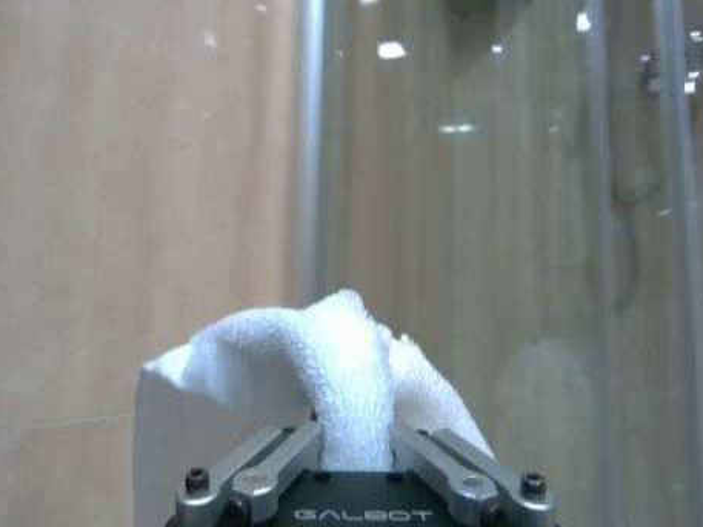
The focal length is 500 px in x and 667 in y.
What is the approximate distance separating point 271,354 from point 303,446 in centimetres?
4.4

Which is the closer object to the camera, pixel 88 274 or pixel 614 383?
pixel 88 274

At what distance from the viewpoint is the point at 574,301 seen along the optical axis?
0.63 m

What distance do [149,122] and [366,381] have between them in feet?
1.31

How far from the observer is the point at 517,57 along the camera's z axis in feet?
2.17

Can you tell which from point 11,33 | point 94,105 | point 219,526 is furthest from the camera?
point 94,105

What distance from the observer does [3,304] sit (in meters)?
0.37

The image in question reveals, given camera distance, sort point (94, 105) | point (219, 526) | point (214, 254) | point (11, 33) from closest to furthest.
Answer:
point (219, 526)
point (11, 33)
point (94, 105)
point (214, 254)

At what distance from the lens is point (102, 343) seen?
17.36 inches

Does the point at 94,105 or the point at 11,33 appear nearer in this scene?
the point at 11,33

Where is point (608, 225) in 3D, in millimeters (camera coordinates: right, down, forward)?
(312, -35, 631)

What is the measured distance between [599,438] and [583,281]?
14.2 centimetres

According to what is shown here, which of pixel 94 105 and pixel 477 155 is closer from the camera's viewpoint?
pixel 94 105

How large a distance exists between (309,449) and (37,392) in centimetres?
33.7

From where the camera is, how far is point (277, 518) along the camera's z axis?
12.9cm

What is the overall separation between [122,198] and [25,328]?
12.4 centimetres

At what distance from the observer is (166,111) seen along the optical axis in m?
0.51

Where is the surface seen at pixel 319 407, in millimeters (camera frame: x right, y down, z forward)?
(-12, 37, 174)

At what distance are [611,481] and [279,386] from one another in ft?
1.68

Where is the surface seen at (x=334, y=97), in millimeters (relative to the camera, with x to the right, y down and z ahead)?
(-25, -174, 697)

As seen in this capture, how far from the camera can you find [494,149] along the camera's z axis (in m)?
0.69

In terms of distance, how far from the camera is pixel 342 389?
17.4 cm

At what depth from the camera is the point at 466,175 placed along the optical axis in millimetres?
714
